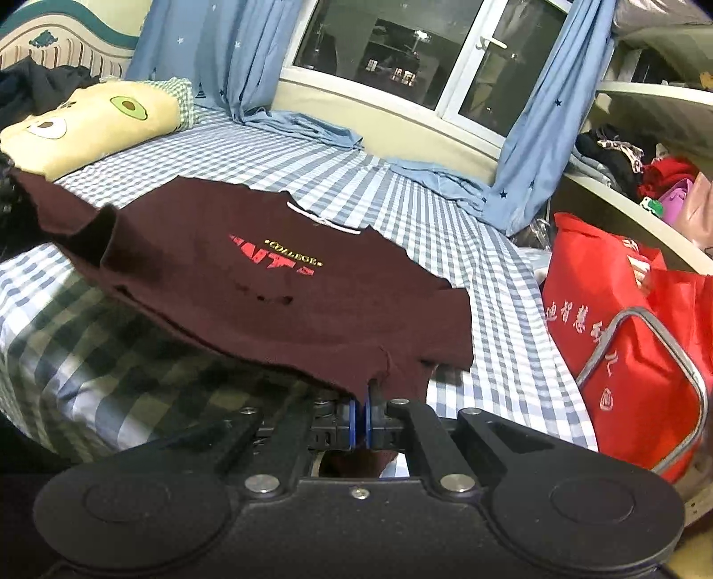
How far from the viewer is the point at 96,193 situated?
20.15 inches

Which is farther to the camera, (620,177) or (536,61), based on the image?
(536,61)

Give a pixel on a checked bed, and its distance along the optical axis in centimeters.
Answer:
[446,232], 95.4 centimeters

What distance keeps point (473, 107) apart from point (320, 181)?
102.1cm

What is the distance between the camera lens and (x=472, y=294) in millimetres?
690

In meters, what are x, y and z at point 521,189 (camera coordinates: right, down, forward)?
(0.663, -0.484, 1.194)

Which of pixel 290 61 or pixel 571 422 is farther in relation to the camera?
pixel 290 61

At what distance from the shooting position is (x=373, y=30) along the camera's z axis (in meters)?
1.24

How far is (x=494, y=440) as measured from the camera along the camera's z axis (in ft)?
0.23

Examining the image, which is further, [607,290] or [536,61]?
[536,61]

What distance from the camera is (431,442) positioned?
7.2 centimetres

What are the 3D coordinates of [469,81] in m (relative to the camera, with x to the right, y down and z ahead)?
(0.538, -1.106, 1.287)

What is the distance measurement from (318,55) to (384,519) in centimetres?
186.3

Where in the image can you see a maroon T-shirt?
[268,285]

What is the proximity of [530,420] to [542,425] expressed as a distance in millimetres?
23

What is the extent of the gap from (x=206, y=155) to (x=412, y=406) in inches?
39.25

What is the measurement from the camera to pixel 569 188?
1277 mm

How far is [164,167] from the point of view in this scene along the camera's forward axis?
69.4 cm

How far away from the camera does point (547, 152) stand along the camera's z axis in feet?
3.61

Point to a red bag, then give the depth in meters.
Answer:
[626,325], 0.427 meters
